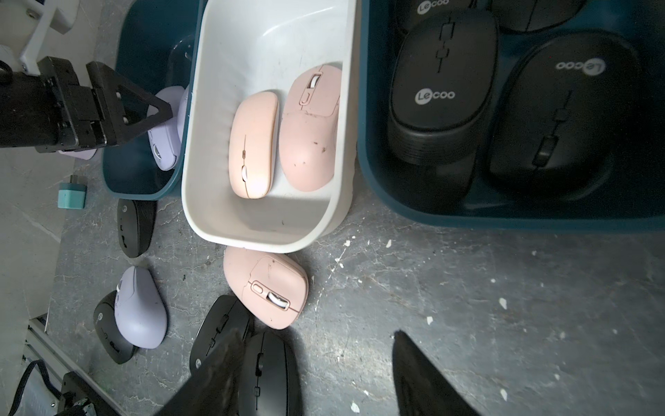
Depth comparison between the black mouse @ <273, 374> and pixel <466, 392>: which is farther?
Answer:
The black mouse @ <273, 374>, I'd say.
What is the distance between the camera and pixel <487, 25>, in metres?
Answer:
Its depth is about 0.138 m.
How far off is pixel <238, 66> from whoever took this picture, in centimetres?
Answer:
Pixel <238, 66> sits about 26.2 cm away.
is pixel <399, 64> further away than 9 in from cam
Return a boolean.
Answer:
False
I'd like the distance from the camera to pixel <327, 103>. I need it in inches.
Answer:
It's about 7.9 in away.
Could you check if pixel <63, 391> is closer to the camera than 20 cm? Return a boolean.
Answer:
False
